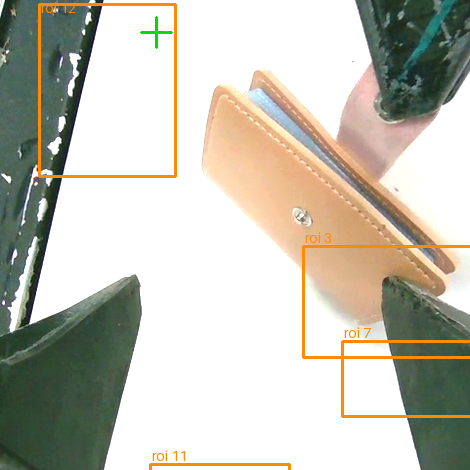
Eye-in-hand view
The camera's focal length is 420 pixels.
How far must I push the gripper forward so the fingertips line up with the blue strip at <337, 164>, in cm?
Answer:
2.5 cm
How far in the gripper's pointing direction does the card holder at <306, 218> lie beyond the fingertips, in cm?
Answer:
2.4 cm
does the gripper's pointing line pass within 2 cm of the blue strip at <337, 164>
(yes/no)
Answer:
no
